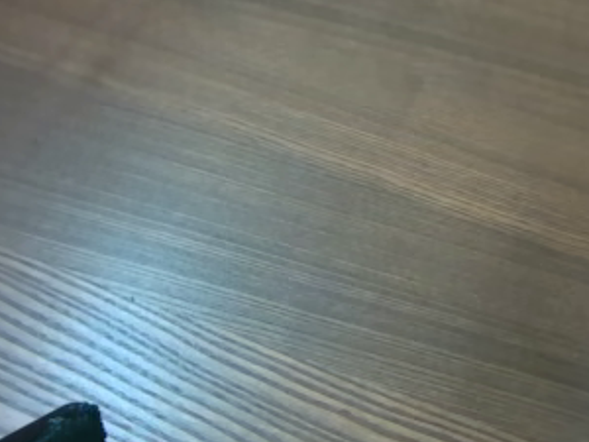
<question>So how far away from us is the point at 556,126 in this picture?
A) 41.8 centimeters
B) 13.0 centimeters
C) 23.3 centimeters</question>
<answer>A</answer>
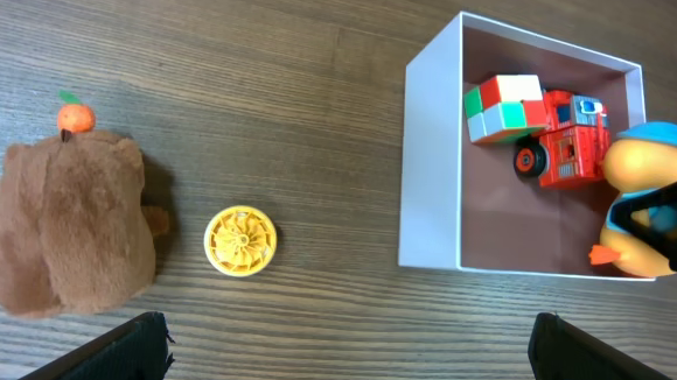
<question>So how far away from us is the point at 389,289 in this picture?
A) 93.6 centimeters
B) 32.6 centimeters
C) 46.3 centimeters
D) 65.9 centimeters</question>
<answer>B</answer>
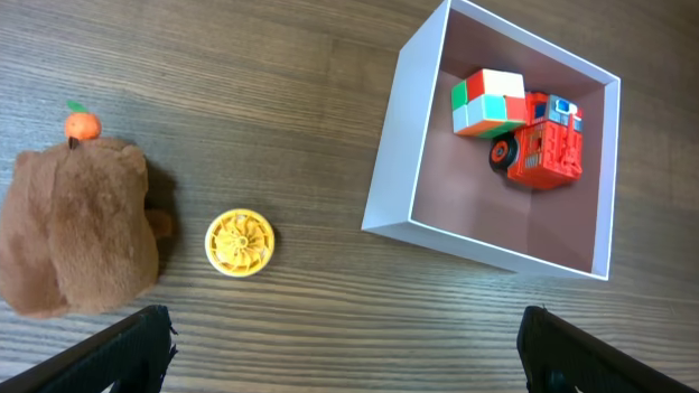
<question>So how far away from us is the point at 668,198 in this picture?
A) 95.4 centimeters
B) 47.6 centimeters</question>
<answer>B</answer>
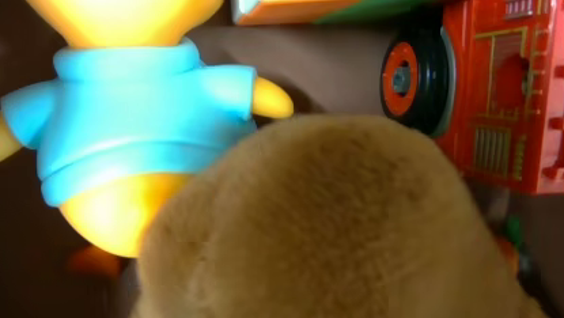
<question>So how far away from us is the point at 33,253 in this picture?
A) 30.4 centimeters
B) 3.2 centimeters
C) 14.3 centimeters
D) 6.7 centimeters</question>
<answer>C</answer>
